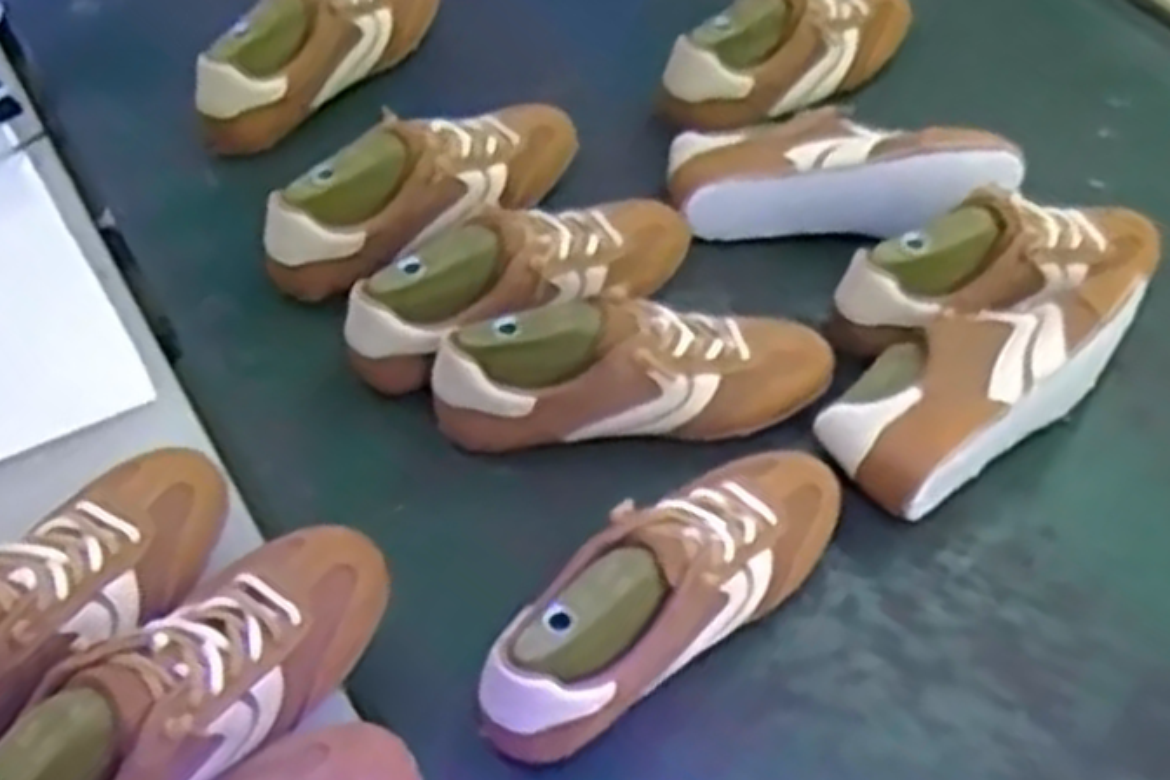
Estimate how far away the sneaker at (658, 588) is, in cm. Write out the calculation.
Opposite edges: (482, 727), (834, 472)
Actual size parallel to the image plane ≈ 22.3 cm
Size in the image = √((834 - 482)² + (727 - 472)²) = 435 px
Focal length ≈ 1290 px
Distance from the camera = focal length · actual size / size in the image = 1290 · 22.3 / 435 = 66.1 cm
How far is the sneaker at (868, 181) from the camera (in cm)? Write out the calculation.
Opposite edges: (667, 174), (1025, 170)
Actual size parallel to the image plane ≈ 24.4 cm
Size in the image = √((1025 - 667)² + (174 - 170)²) = 358 px
Distance from the camera = focal length · actual size / size in the image = 1290 · 24.4 / 358 = 87.9 cm
